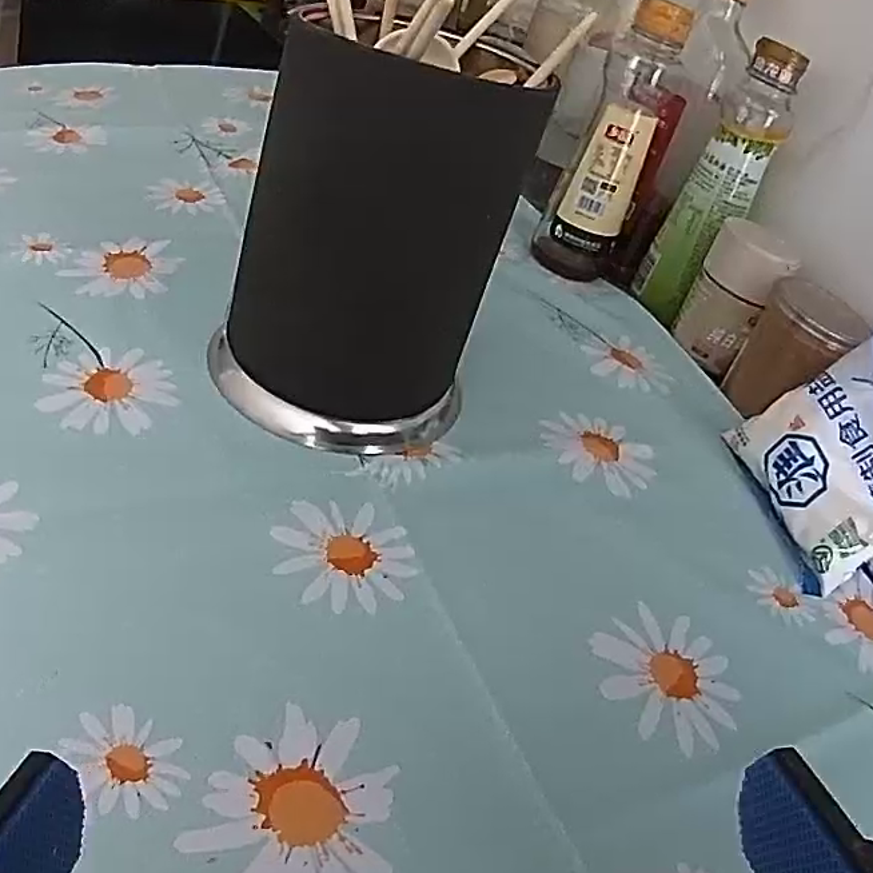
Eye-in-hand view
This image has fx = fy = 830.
grip width for the black cylindrical utensil holder:
9.9 centimeters
camera depth of the black cylindrical utensil holder:
26.5 centimeters
